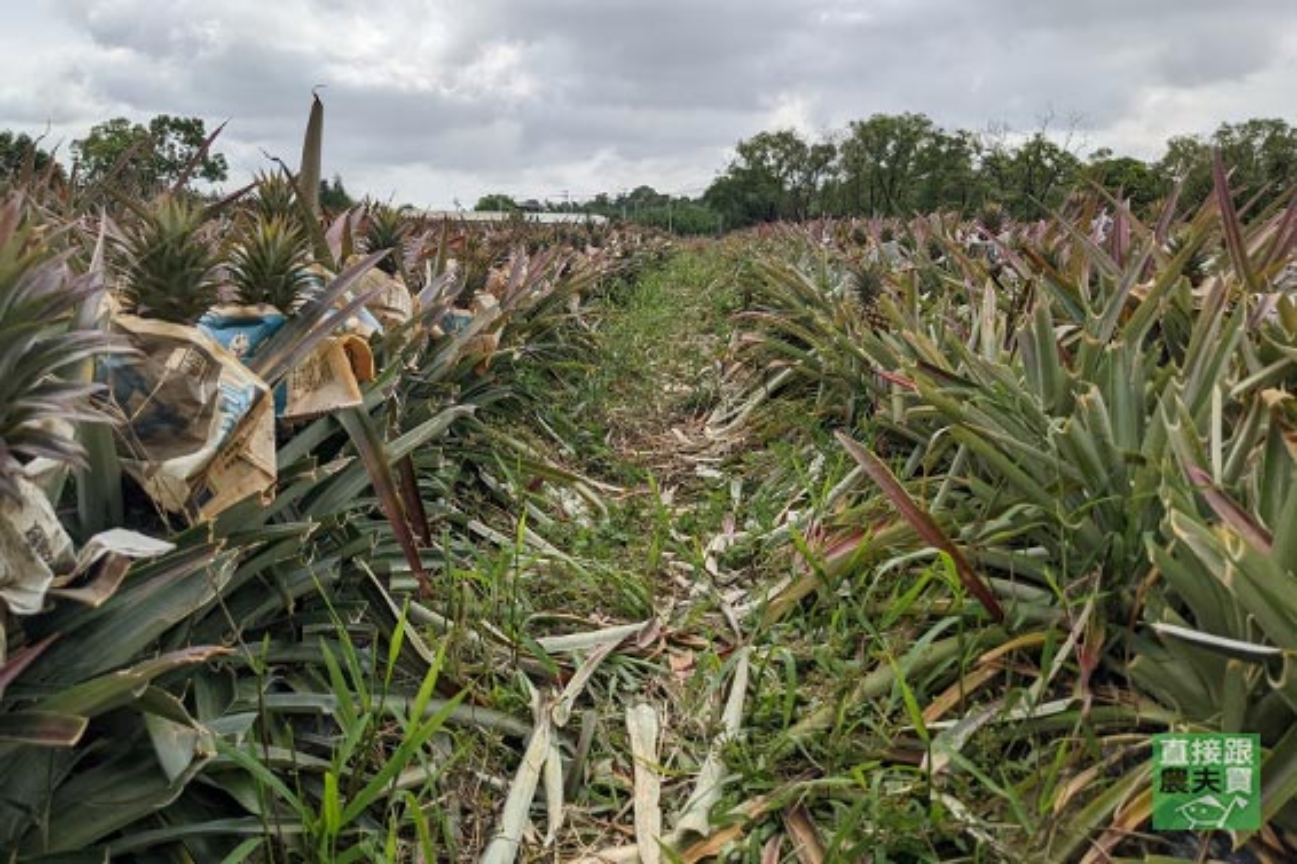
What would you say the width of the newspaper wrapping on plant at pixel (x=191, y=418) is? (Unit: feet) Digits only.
0.6
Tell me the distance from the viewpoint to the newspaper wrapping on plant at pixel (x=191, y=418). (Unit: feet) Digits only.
5.0
